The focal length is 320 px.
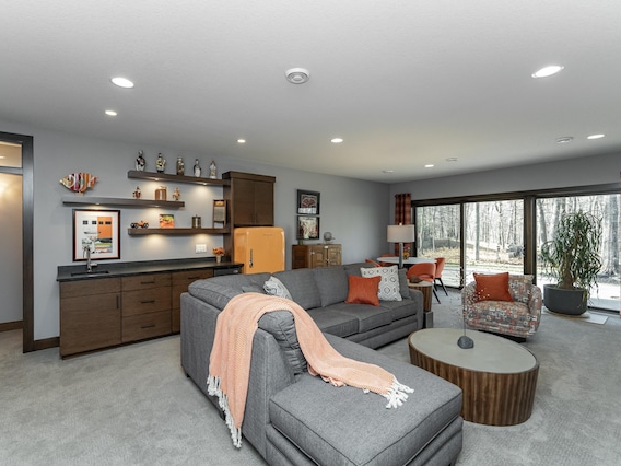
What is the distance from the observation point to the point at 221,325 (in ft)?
6.96

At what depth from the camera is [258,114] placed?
10.5 feet

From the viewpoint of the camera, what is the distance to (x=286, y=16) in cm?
172

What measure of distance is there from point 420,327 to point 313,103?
3.02 meters

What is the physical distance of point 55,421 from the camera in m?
2.20

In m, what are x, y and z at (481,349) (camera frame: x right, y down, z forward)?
(1.38, 0.94, 2.62)

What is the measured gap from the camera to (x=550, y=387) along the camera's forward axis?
2.75 meters

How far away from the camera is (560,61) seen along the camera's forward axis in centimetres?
223

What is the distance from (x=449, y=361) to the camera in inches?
93.6

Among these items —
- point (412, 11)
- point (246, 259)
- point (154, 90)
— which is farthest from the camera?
point (246, 259)

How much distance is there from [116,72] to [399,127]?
2.76 meters

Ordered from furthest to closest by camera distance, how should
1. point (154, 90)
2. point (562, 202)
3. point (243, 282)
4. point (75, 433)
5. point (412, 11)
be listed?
point (562, 202) > point (243, 282) > point (154, 90) > point (75, 433) > point (412, 11)

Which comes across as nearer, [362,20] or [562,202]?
[362,20]

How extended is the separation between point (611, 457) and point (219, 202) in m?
4.70

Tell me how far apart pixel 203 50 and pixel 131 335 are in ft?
10.5

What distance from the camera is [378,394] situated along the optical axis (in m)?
1.64

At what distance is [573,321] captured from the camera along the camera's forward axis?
188 inches

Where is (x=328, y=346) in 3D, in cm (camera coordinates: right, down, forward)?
(11, 72, 204)

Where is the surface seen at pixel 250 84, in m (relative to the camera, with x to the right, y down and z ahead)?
(-0.48, -1.18, 2.52)

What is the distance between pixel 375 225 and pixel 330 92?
212 inches

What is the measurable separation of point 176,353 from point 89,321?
3.31 feet

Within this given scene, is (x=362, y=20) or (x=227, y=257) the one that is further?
(x=227, y=257)
